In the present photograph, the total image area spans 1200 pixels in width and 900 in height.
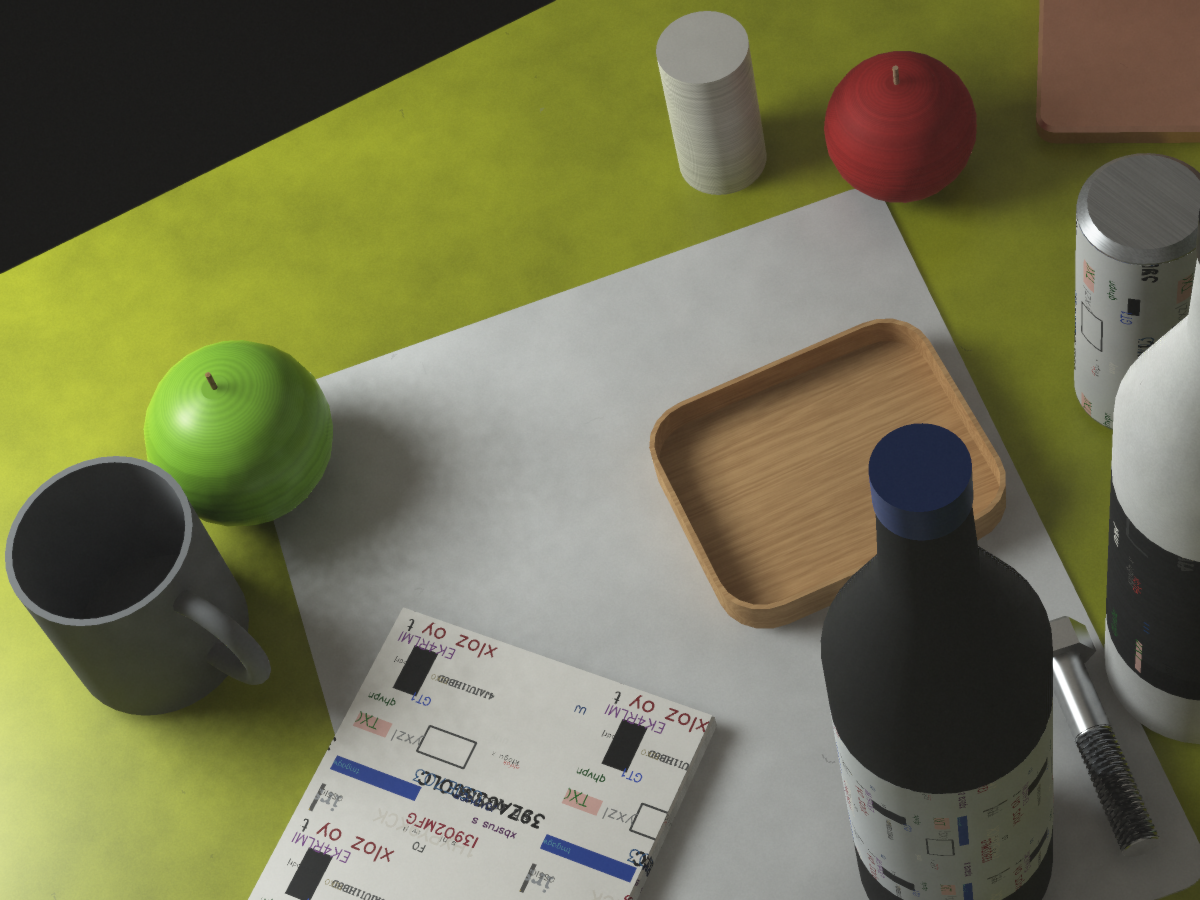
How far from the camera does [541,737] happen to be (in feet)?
3.374

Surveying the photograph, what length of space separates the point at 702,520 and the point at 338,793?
19.3cm

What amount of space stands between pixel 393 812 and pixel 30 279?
35.1cm

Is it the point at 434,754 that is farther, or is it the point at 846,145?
the point at 846,145

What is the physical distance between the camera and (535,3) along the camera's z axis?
98.91 inches

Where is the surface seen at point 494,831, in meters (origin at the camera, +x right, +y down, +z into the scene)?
(-0.042, 0.154, 1.010)

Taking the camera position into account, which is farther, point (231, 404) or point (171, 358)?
point (171, 358)

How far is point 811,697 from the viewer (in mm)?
1029

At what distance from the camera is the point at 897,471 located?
2.397 feet

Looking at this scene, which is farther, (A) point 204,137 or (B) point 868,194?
(A) point 204,137

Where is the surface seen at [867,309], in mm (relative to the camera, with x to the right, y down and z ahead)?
(120, -63, 1123)

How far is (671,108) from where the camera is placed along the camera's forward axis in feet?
3.709

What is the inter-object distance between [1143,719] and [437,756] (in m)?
0.285

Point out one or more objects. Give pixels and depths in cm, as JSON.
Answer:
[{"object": "bottle", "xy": [941, 692], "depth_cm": 79.4}, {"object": "cylinder", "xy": [712, 102], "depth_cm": 111.2}]

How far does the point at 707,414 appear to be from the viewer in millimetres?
1104

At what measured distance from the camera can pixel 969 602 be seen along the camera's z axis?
2.551 ft

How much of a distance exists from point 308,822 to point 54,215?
1549 mm

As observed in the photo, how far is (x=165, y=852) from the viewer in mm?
1040
